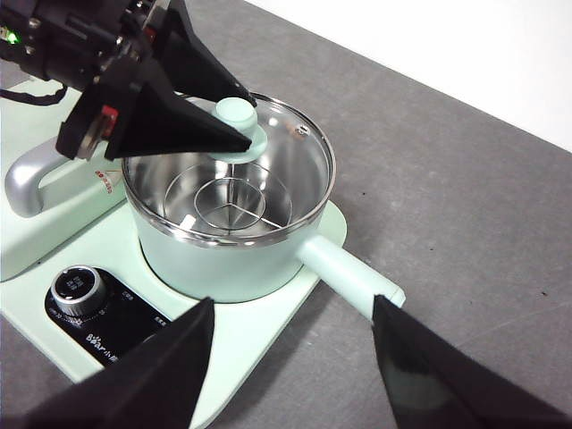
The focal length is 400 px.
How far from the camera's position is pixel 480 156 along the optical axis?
1.891 feet

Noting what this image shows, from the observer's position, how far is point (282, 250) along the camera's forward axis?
0.283 metres

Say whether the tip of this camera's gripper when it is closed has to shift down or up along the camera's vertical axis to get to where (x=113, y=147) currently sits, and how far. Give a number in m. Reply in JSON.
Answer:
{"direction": "up", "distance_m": 0.065}

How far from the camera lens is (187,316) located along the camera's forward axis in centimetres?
10.6

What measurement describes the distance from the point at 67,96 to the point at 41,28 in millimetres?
230

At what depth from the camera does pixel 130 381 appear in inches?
3.04

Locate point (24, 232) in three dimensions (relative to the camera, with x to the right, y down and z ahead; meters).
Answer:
(-0.200, 0.015, 0.302)

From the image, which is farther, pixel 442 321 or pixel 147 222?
pixel 442 321

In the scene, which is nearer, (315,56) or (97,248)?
(97,248)

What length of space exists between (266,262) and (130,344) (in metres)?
0.115

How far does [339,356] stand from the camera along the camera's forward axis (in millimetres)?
366

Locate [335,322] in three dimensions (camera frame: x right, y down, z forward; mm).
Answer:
(41, 105, 386)

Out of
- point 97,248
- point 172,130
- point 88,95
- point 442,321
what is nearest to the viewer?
point 88,95

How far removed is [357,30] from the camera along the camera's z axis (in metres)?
0.695

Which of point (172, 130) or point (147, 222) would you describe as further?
point (147, 222)

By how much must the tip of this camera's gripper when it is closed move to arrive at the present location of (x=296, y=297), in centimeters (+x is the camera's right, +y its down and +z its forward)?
(0.2, 4.1, 21.4)

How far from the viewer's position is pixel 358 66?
68.2 centimetres

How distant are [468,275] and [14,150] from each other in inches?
18.00

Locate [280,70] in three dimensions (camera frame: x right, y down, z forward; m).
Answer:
(-0.021, -0.228, 0.642)

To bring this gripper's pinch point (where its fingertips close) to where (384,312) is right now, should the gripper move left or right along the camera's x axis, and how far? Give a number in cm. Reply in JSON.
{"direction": "right", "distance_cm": 2.4}

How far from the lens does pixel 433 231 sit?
47.6 centimetres

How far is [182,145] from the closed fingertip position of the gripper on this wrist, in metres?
0.149

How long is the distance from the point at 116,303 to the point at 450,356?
280 mm

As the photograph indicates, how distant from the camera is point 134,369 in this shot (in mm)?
81

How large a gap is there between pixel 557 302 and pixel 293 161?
0.334 metres

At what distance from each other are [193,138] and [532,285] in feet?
1.325

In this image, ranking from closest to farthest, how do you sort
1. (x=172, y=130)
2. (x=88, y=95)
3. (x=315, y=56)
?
(x=88, y=95) → (x=172, y=130) → (x=315, y=56)
